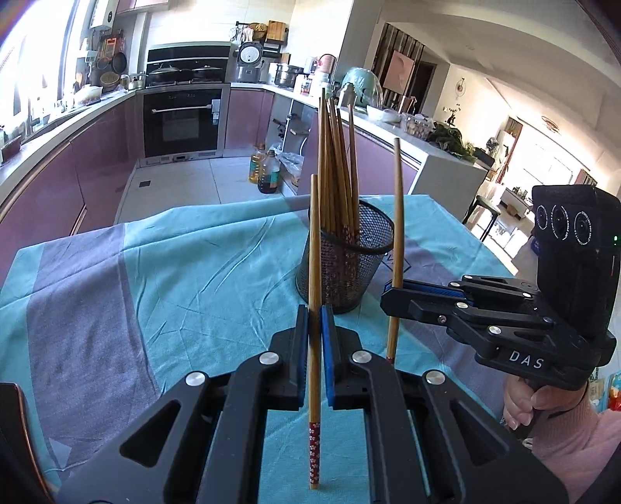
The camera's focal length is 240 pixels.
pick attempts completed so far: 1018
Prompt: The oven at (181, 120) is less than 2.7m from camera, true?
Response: Yes

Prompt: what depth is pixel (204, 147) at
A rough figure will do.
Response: Around 1.9m

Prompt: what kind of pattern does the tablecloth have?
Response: wide teal and greyish-purple stripes

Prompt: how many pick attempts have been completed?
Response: 1018 pick attempts have been completed so far.

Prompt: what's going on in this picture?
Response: black grippers are handling chopsticks over a cloth-covered table, with a holder of more sticks nearby and a kitchen in the background.

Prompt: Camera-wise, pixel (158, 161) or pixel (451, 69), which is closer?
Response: Pixel (158, 161)

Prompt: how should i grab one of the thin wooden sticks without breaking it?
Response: grip it gently around the middle and lift it straight up without bending it.

